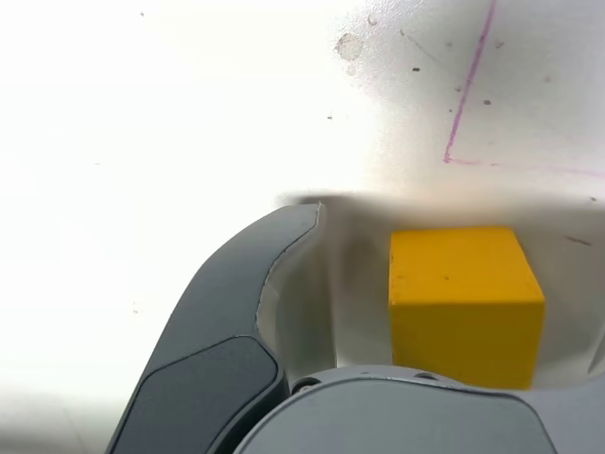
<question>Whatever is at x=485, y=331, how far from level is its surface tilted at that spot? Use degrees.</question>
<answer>6</answer>
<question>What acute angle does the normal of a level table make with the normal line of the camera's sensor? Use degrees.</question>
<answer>32</answer>
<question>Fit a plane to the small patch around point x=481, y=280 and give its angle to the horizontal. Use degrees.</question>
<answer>89</answer>
